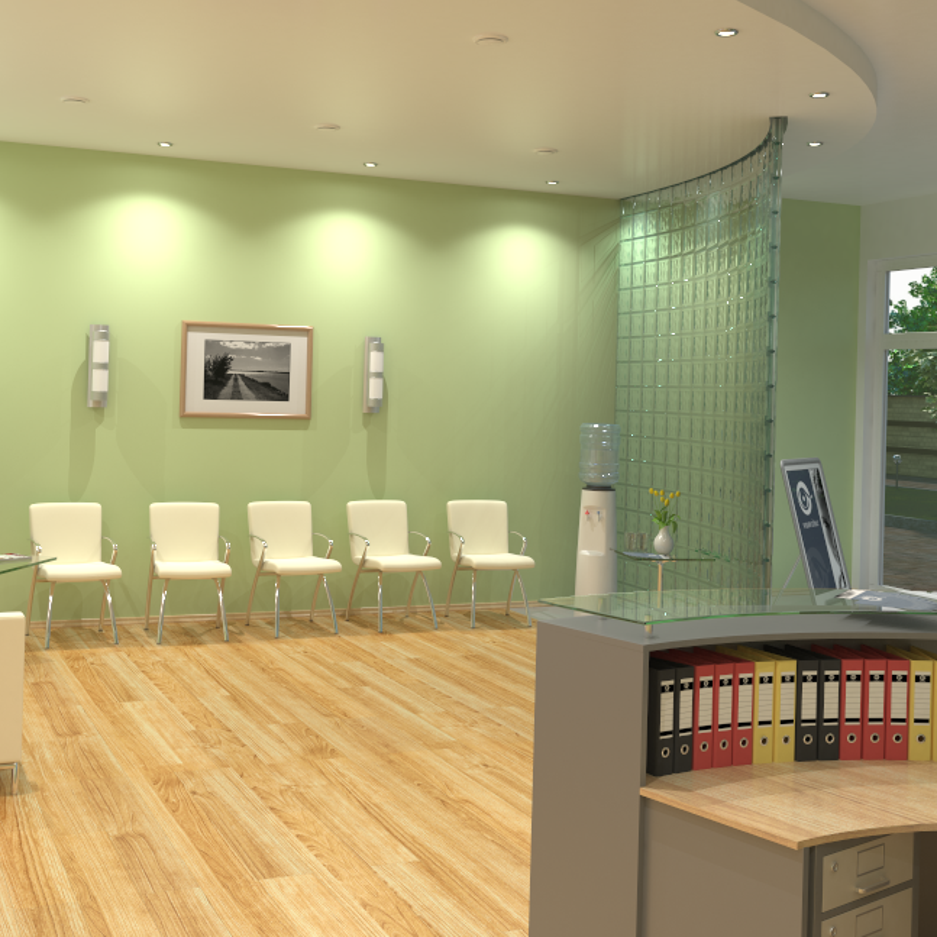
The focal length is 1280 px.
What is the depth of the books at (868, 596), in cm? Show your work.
Edge pixels: (842, 593), (898, 596)
Real span ≈ 16.7 cm
Span in pixels = √((898 - 842)² + (596 - 593)²) = 56 px
Distance = focal length × real span / span in pixels = 1280 × 16.7 / 56 = 381.7 cm
